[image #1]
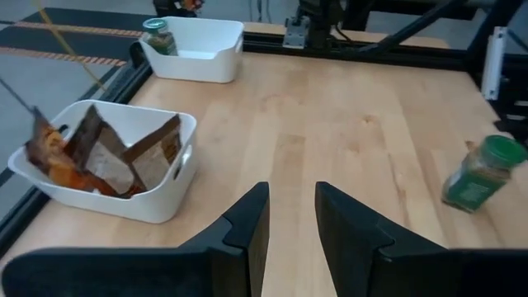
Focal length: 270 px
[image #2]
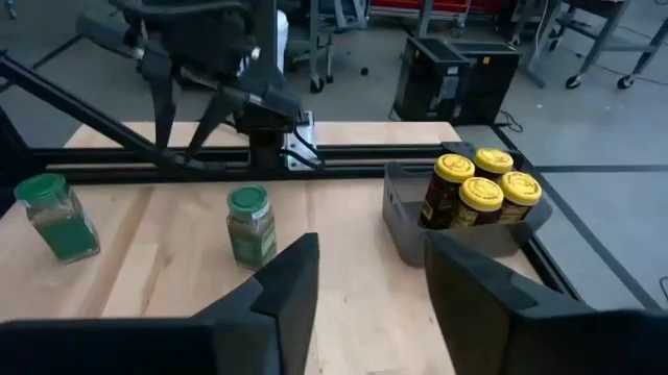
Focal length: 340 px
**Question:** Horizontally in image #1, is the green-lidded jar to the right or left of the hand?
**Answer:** right

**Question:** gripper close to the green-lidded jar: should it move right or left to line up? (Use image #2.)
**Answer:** left

